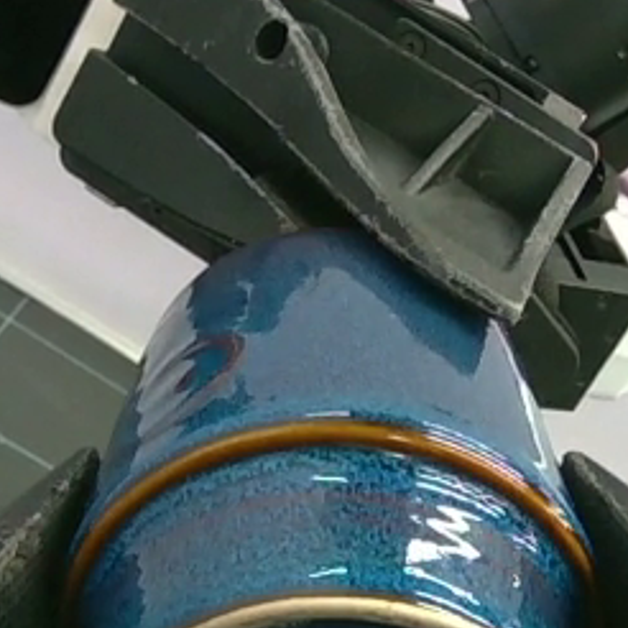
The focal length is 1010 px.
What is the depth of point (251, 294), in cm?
13.9
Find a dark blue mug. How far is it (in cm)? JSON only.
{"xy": [330, 578], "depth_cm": 9.3}
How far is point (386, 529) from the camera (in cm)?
9.8
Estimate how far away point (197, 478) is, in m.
0.11
